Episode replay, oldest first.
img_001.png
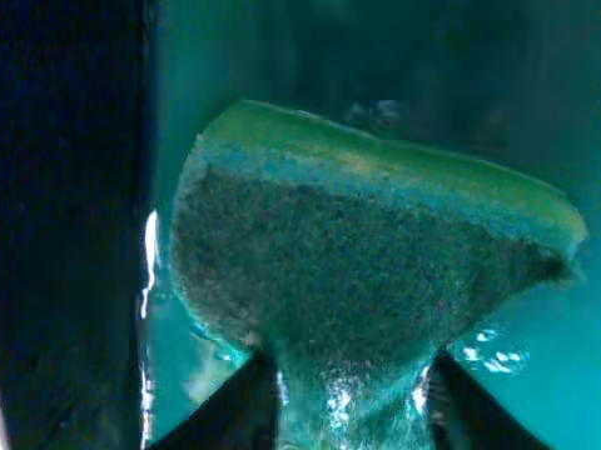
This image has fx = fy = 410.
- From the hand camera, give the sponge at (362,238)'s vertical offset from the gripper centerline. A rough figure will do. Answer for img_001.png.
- 4 centimeters up
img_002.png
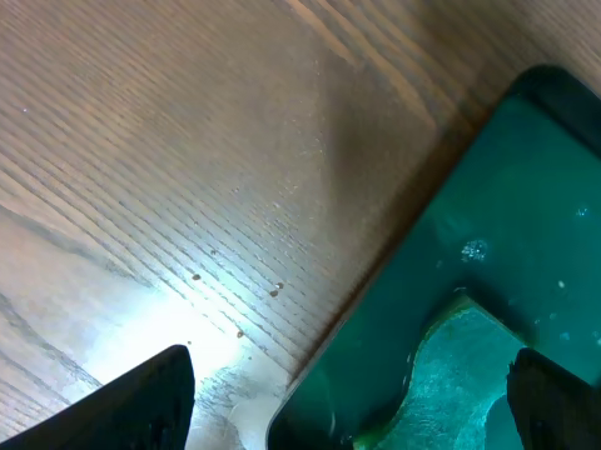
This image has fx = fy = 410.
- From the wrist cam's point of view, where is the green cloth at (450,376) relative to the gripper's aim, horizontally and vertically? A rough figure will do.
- 6 centimeters to the right, 11 centimeters down
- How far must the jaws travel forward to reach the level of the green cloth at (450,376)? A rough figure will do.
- 10 centimeters
